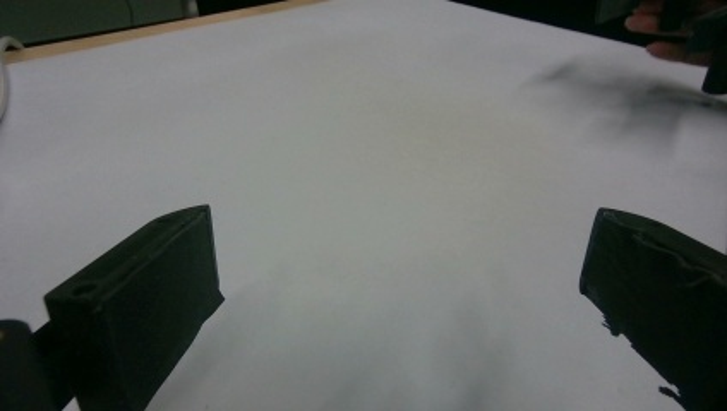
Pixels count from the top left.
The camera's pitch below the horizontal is 41°.
